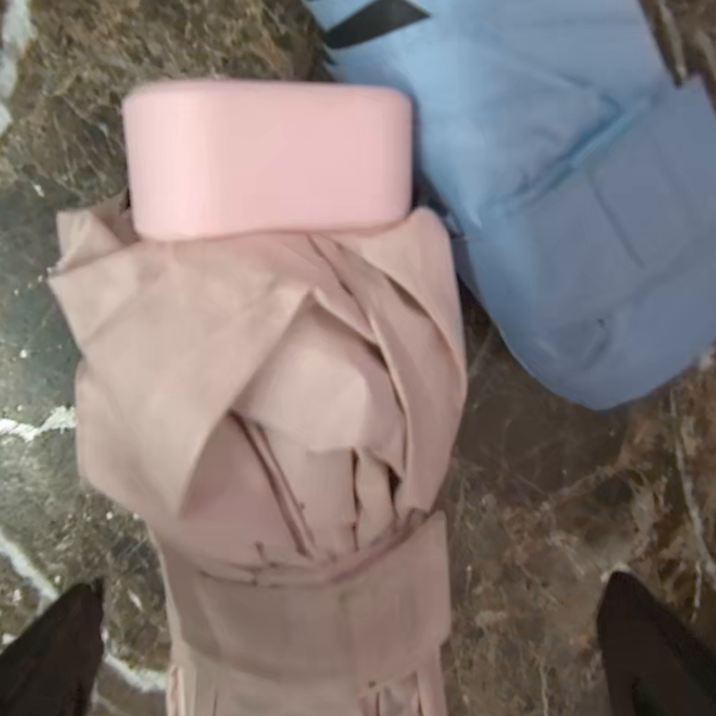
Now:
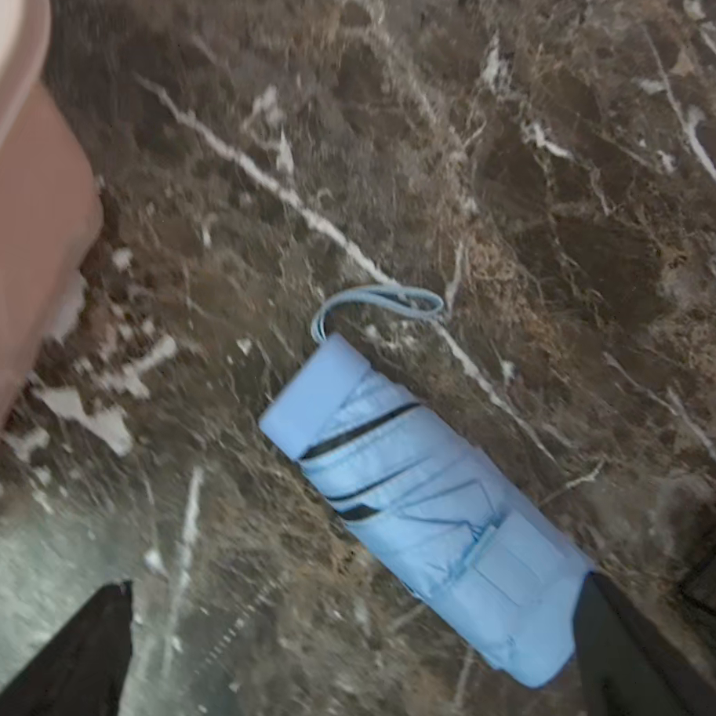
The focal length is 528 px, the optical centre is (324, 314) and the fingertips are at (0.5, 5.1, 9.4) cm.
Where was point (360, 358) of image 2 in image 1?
out of view
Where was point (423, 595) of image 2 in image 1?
[462, 217]
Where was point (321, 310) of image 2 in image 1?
out of view
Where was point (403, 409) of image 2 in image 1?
out of view
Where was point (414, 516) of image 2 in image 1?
[500, 41]
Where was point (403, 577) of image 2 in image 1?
[435, 173]
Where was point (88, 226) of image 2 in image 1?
out of view
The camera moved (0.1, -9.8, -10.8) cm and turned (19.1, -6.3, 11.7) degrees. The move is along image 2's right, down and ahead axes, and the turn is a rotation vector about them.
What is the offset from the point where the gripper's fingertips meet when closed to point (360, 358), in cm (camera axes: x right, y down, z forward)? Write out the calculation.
Match in image 1: out of view, so can't triangulate
Depth ~ 23.7 cm
Right of the camera ~ 1.6 cm
Down from the camera ~ 1.8 cm
From the fingertips = (right, down, depth) - fingertips = (1.6, 1.8, 23.7) - (0.5, 5.1, 9.4) = (1.1, -3.3, 14.3) cm
Would closing now pinch that exact spot? no
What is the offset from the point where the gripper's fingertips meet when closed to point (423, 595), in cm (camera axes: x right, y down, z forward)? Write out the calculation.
Match in image 1: (462, 217)
Lens distortion: small, but non-square pixels can throw off triangulation
Depth ~ 21.9 cm
Right of the camera ~ 4.1 cm
Down from the camera ~ 10.9 cm
From the fingertips = (right, down, depth) - fingertips = (4.1, 10.9, 21.9) - (0.5, 5.1, 9.4) = (3.6, 5.8, 12.5) cm
Would closing now pinch that exact spot? no
